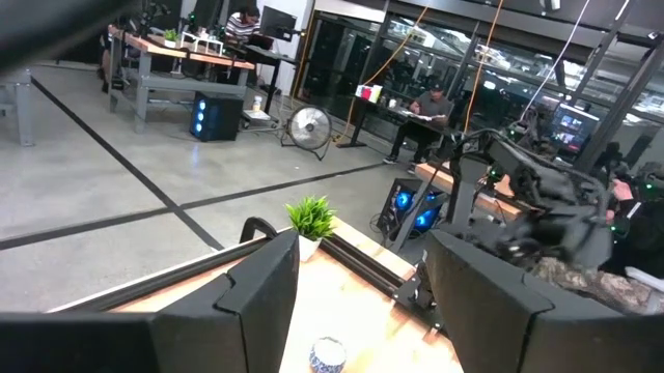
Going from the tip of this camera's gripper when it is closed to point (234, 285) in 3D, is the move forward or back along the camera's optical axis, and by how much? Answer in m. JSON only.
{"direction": "back", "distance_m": 0.041}

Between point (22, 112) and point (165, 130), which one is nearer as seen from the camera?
point (22, 112)

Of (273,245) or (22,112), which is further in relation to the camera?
(22,112)

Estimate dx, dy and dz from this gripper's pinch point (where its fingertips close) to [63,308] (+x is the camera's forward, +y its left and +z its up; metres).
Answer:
(0.424, 0.446, -0.172)

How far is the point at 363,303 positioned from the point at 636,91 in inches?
73.93

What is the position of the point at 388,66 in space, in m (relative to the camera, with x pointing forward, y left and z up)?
(5.276, -0.852, 1.935)

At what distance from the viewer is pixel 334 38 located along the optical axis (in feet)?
18.448

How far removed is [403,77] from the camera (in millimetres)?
5191

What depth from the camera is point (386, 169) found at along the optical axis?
5226mm

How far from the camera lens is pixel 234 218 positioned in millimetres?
2786

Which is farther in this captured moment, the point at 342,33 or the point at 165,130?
the point at 342,33

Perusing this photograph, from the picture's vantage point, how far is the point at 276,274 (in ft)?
0.255

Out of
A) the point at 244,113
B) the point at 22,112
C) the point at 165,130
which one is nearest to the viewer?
the point at 22,112

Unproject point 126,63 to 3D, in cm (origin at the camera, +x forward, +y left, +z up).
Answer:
(382.8, 240.0, 145.2)

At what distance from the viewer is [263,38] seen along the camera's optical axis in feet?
15.606

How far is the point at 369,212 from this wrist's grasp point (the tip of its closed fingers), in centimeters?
350.3

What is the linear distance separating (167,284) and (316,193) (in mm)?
2985

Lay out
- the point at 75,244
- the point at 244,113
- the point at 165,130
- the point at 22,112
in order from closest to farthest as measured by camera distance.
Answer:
1. the point at 75,244
2. the point at 22,112
3. the point at 165,130
4. the point at 244,113

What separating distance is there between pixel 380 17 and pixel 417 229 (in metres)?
3.899

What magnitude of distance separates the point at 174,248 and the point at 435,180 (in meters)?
1.749

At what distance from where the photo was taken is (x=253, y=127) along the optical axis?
5306 mm

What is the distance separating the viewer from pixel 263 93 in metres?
5.588

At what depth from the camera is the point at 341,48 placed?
18.355ft

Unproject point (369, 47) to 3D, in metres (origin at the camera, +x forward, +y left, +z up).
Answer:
(5.387, -0.570, 2.295)

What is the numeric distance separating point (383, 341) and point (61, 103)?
4.694 meters

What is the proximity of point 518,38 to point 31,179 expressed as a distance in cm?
533.6

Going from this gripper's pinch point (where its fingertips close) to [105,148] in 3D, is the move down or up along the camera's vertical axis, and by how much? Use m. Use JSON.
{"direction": "up", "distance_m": 0.412}
